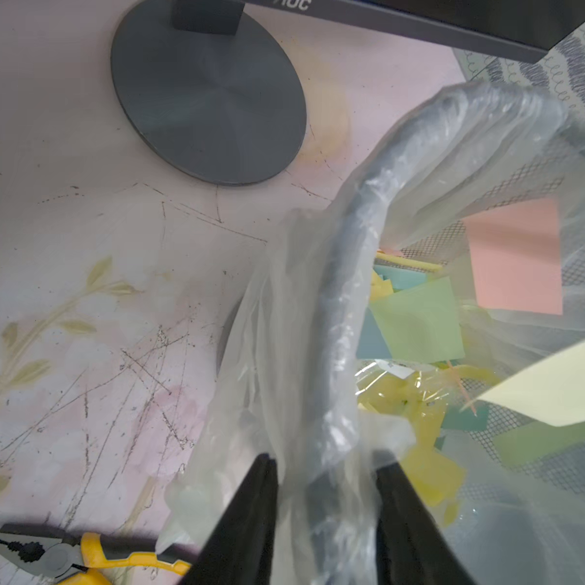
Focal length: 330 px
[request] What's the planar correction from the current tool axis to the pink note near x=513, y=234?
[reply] 0.113m to the right, 0.025m up
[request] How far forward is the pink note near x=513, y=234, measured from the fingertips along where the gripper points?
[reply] 0.125m
